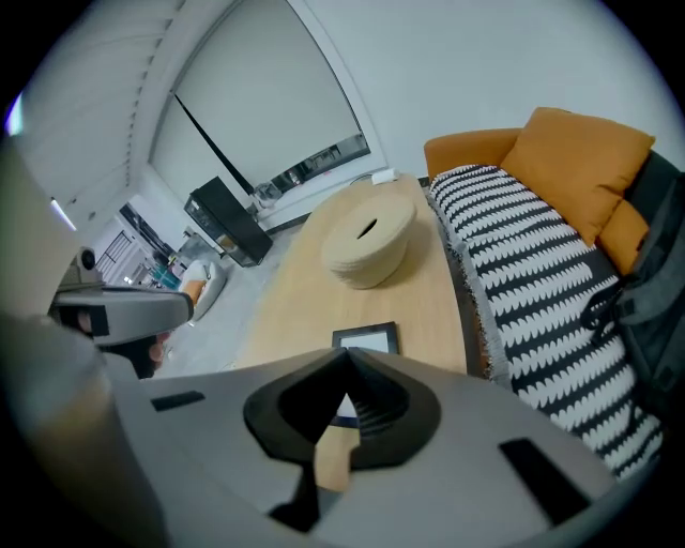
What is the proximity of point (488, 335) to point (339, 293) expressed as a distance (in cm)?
33.2

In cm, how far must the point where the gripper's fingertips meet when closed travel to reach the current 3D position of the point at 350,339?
16.8

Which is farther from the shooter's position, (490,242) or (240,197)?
(240,197)

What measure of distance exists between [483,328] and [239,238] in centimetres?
205.4

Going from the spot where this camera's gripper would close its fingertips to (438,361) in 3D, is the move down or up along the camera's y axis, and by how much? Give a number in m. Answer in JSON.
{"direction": "down", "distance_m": 0.072}

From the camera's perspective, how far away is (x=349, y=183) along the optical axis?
1.446m

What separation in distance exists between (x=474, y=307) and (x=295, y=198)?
6.166 ft

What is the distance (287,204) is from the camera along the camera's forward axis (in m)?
1.780

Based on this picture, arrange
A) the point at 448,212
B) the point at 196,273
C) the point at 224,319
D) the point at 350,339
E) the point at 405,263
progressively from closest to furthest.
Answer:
the point at 350,339 < the point at 405,263 < the point at 448,212 < the point at 224,319 < the point at 196,273

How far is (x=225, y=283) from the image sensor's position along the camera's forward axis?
6.619 ft

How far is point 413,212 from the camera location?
265 mm

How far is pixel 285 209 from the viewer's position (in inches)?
72.41

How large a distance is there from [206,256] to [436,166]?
3.925 meters

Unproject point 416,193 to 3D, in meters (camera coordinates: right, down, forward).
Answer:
(0.229, -0.257, 0.474)

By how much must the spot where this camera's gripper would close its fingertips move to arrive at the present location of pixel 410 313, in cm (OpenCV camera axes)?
(11.3, 1.6, 14.9)

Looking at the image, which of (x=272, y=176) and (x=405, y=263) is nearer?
(x=405, y=263)

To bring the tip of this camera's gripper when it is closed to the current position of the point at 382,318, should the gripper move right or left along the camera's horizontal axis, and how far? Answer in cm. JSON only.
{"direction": "right", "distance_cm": 6.9}

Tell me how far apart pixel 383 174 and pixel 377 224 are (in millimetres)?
458

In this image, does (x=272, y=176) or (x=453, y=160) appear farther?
(x=272, y=176)

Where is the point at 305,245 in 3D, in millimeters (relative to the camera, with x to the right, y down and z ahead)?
(-148, -94, 566)

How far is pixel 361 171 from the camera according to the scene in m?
1.340

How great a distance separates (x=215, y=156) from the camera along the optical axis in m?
1.521

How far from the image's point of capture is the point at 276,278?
513mm

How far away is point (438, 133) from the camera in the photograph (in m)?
0.908

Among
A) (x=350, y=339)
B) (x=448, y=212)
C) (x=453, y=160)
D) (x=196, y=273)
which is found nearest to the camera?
(x=350, y=339)

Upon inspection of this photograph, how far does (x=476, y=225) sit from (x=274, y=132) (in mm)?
1943

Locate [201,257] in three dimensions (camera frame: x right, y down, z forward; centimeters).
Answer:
(-295.5, -29.4, 263.5)
